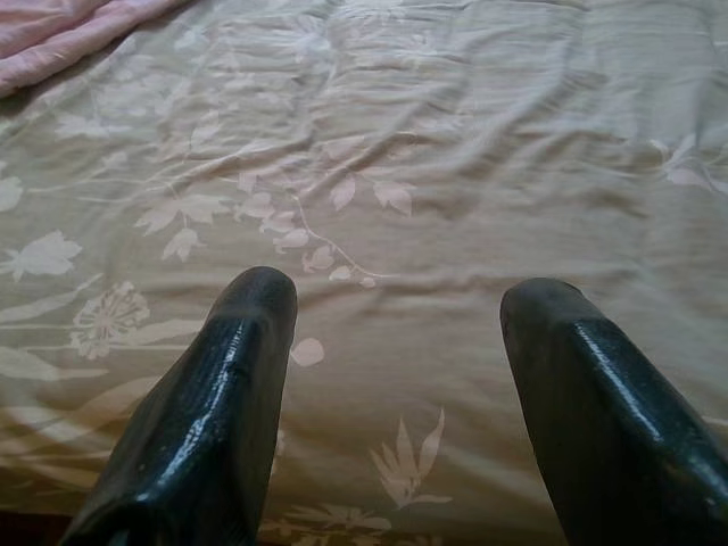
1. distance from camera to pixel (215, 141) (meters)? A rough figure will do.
0.41 m
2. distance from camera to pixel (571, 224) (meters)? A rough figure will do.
0.35 m
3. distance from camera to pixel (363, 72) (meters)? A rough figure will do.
0.46 m
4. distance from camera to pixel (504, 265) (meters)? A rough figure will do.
0.34 m
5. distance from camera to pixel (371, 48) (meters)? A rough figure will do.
0.49 m
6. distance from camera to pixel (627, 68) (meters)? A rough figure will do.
0.46 m
